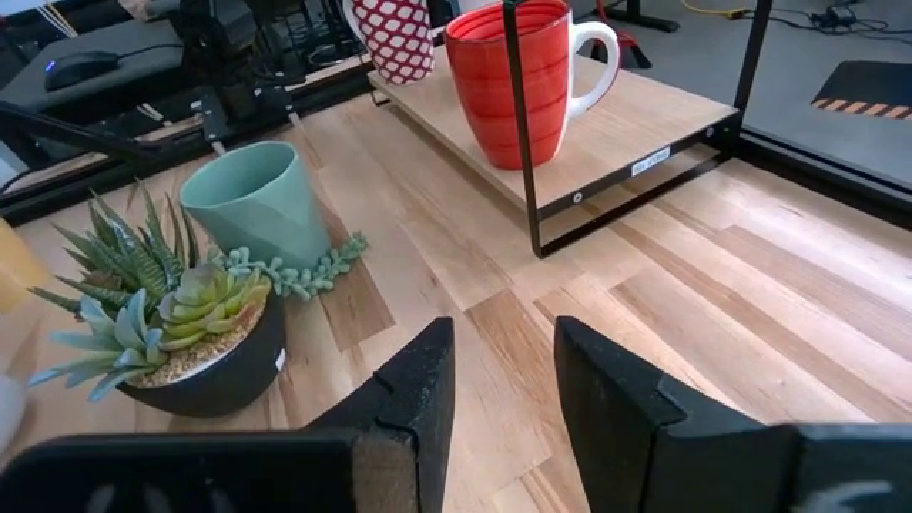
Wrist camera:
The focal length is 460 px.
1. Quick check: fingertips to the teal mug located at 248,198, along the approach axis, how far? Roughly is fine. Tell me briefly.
Estimated 21 cm.
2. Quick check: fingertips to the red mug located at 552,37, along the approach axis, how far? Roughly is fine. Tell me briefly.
Estimated 22 cm.
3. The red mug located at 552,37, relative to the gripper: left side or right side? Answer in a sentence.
I'm going with right.
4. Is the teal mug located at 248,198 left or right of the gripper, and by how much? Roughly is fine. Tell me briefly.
Best guess: 16 cm left.
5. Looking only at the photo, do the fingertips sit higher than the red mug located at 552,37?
No.
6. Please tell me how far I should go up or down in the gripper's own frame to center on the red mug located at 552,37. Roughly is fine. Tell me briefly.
8 cm up in the wrist view.
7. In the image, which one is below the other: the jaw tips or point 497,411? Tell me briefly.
In the image, point 497,411 is below the jaw tips.
